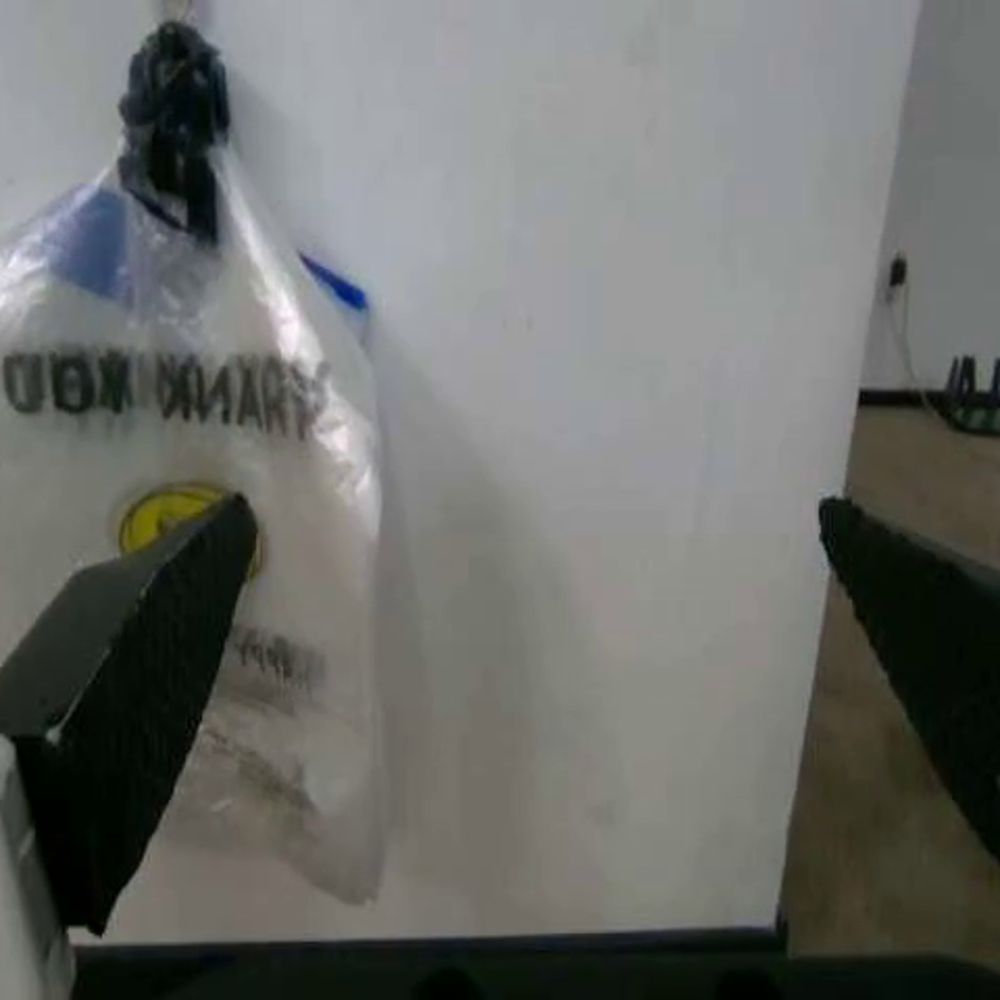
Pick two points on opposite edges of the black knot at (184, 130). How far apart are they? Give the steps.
Real size ~ 6.6 cm
Edge pixels: (123, 123), (226, 135)
Size in pixels = sqrt((226 - 123)**2 + (135 - 123)**2) = 104 px
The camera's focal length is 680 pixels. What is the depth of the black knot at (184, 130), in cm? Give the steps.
Distance = focal length * real size / size in pixels = 680 * 6.6 / 104 = 43.2 cm
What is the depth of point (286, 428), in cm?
43.1
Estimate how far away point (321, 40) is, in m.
0.455
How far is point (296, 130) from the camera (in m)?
0.467
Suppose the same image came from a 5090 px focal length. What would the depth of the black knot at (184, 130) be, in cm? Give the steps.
Distance = focal length * real size / size in pixels = 5090 * 6.6 / 104 = 323.0 cm
